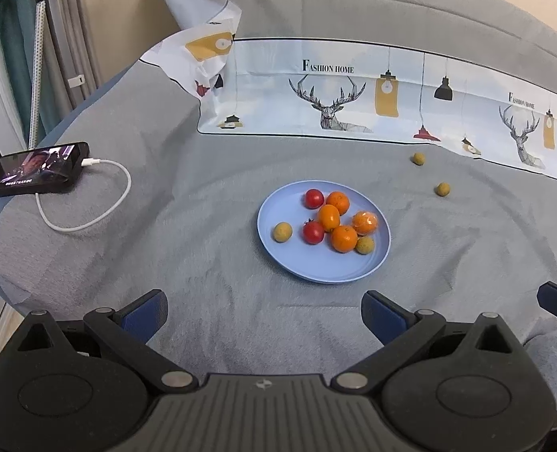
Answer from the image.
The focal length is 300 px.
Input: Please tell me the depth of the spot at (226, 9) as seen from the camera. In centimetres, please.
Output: 52.9 centimetres
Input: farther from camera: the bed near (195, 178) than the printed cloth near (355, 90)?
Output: no
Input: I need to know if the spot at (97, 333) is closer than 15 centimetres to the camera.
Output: yes
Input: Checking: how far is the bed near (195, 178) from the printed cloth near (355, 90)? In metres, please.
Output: 0.453 metres
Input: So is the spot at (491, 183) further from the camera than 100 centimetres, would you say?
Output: no
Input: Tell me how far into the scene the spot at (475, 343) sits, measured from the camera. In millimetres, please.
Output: 69 millimetres
